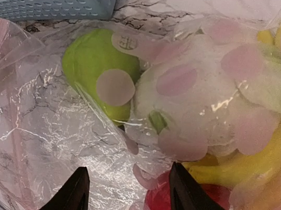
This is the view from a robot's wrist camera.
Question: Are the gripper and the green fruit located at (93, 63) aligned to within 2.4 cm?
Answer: no

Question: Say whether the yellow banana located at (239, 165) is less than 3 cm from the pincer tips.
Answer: no

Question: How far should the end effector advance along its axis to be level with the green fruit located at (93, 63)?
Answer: around 6.1 cm

